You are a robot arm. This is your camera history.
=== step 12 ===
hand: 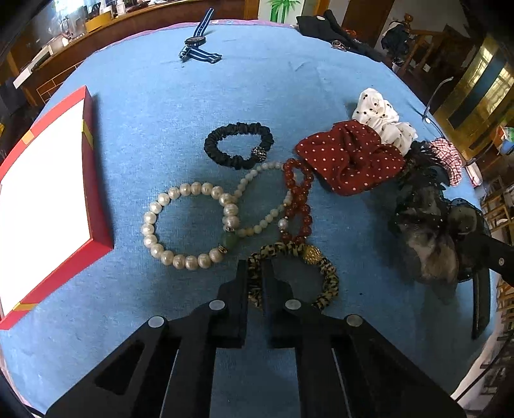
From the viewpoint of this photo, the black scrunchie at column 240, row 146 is 0.17m away.
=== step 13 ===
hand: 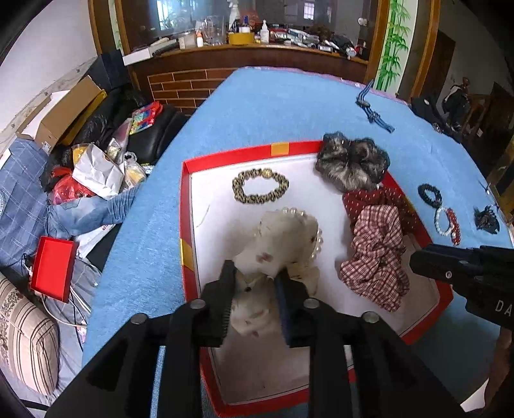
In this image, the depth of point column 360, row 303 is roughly 0.15m.
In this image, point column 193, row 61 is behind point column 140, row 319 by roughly 0.59m.
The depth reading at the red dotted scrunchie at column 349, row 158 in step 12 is 0.13m.
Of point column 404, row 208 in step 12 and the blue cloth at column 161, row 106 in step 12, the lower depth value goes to point column 404, row 208 in step 12.
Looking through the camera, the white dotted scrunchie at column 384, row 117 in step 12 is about 0.18m away.
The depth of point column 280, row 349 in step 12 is 0.11m.
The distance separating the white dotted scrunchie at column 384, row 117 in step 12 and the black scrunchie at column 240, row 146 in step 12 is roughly 0.18m.
